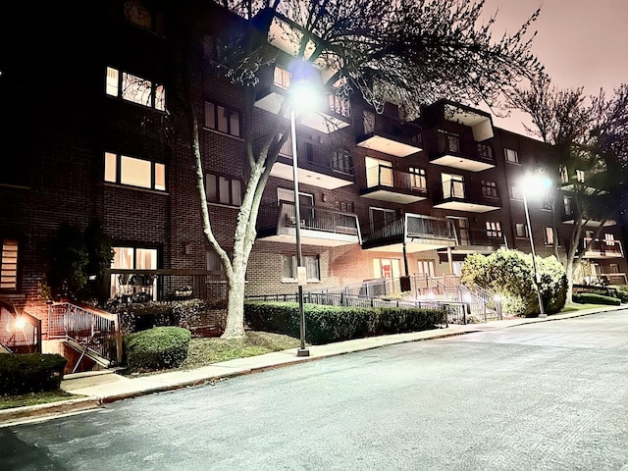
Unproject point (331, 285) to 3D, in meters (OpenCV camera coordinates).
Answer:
(0.91, 2.62, 21.17)

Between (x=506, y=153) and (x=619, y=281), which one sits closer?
(x=506, y=153)

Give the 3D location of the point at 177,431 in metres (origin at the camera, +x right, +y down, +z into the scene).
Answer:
(-1.63, 2.32, 4.76)

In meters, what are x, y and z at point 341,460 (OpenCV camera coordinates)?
(0.25, 1.99, 3.55)

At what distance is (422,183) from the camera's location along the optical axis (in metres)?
27.6

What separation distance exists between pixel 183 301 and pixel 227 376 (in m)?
6.25

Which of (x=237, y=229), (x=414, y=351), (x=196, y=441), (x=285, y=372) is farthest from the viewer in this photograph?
(x=237, y=229)

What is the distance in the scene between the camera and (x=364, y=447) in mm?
3836

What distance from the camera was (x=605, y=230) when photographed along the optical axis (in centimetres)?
4475

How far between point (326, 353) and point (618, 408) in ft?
22.2

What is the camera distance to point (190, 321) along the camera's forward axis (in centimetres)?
1402

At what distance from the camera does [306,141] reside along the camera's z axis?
69.4 feet

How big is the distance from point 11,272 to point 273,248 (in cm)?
1004

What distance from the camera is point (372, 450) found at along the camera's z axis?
3752mm

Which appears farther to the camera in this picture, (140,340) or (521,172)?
(521,172)

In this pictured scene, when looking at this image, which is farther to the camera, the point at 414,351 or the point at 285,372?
the point at 414,351

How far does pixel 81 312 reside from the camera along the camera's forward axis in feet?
36.3

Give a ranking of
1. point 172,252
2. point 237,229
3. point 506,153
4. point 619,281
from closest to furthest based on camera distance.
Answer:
1. point 237,229
2. point 172,252
3. point 506,153
4. point 619,281

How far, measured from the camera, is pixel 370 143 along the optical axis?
955 inches

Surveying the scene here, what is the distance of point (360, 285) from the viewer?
21.6m

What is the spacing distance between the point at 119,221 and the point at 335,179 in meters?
10.7

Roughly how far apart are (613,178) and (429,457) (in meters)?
35.0

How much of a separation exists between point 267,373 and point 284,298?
9.80 metres
